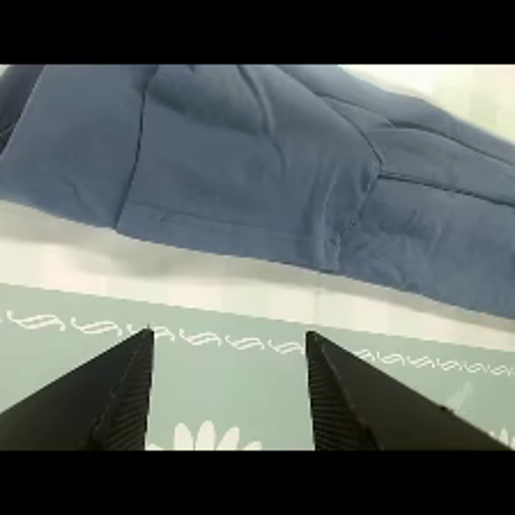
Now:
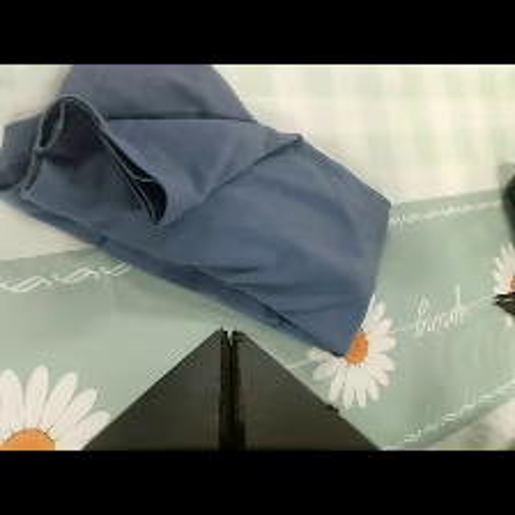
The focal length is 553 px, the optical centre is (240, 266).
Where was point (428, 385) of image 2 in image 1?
out of view
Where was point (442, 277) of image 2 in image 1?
out of view
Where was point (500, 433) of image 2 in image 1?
out of view
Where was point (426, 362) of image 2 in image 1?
out of view
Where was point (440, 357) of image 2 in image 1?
out of view
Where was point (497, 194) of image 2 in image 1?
out of view
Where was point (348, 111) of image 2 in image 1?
out of view
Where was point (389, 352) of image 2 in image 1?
out of view
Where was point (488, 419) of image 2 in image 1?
out of view
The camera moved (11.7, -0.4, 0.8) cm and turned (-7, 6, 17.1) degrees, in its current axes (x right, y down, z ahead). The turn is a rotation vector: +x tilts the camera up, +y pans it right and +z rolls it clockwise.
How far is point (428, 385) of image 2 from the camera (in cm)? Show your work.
Same point in image 1: out of view, so can't triangulate
Estimated depth ≈ 59.7 cm
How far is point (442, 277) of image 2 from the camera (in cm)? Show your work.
Same point in image 1: out of view, so can't triangulate
Estimated depth ≈ 63.0 cm
